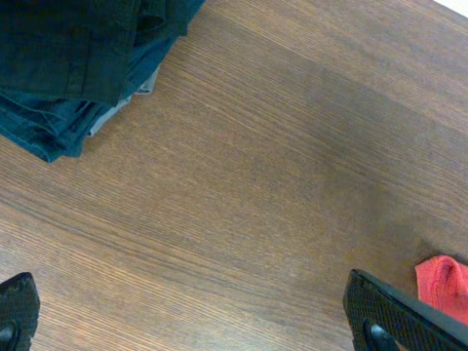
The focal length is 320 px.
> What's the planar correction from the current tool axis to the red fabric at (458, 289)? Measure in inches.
11.0 right, 7.0 down
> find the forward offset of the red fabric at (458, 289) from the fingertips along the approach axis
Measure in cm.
17.3
